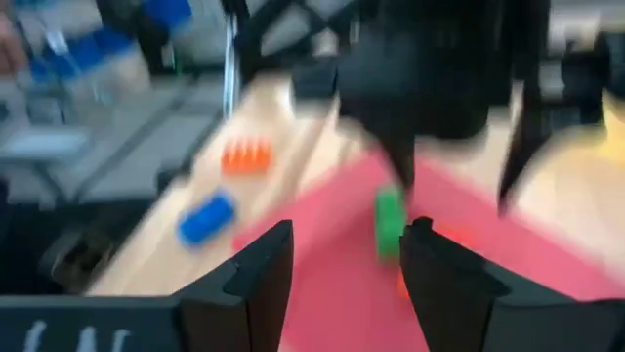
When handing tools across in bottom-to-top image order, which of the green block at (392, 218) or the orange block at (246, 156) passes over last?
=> the orange block
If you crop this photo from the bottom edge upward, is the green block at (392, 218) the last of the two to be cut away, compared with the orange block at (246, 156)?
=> no
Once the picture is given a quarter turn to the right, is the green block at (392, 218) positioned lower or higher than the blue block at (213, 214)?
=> lower
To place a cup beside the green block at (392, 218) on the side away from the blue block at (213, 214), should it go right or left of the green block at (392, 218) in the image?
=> right
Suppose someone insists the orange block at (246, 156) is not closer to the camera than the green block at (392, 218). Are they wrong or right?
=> right
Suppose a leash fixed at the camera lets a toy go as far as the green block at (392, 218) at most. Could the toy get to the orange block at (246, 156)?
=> no
